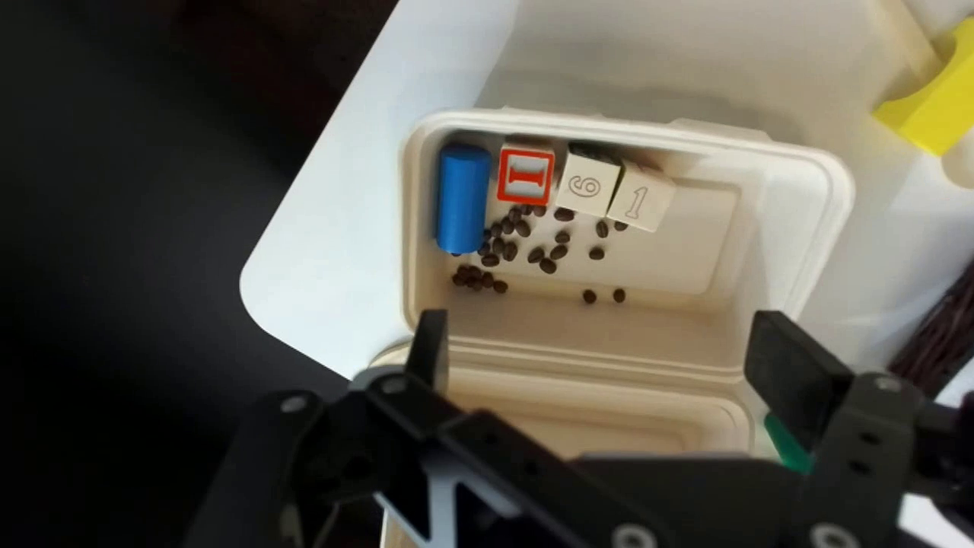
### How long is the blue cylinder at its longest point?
66 mm.

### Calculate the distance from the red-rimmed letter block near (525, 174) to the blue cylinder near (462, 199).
40 mm.

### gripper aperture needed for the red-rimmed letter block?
29 mm.

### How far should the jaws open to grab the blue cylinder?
29 mm.

